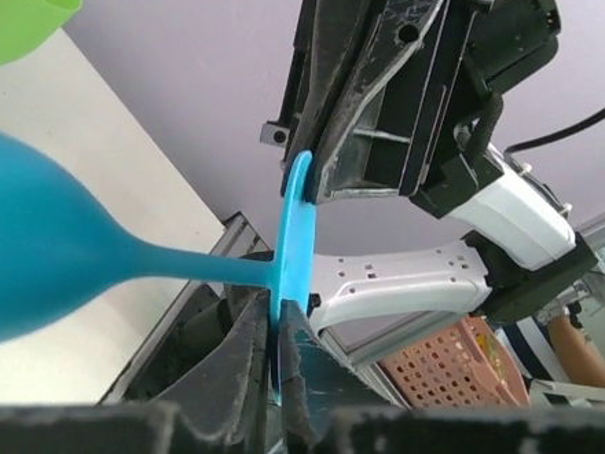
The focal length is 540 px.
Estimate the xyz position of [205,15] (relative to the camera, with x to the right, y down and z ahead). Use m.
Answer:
(-0.130, -0.282, 0.719)

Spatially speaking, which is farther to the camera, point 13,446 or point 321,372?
point 321,372

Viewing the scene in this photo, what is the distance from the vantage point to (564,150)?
0.722 meters

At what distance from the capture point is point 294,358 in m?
0.099

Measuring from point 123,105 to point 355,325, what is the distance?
483 mm

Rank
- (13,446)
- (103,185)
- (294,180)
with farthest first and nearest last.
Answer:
(103,185), (294,180), (13,446)

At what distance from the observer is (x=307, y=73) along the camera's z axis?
0.237 metres

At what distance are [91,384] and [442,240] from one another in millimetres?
545

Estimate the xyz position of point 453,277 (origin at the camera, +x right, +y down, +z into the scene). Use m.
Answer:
(0.146, 0.049, 0.524)

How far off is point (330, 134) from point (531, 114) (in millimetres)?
614

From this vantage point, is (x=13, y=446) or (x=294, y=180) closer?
(x=13, y=446)

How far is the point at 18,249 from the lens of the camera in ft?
0.487

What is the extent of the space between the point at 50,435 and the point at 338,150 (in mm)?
153

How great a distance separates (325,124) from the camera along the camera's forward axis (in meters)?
0.187

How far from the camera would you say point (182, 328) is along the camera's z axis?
20.83 inches

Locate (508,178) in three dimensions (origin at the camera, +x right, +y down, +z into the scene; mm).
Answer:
(156, -37, 413)

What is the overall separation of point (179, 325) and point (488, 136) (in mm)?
345

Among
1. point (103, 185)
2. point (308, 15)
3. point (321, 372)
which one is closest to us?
point (321, 372)

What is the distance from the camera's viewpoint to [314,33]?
0.693 feet

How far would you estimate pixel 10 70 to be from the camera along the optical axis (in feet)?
1.843

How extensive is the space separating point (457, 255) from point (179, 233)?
0.331m

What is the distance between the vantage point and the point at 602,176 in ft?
2.397

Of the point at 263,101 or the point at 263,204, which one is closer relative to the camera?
the point at 263,101
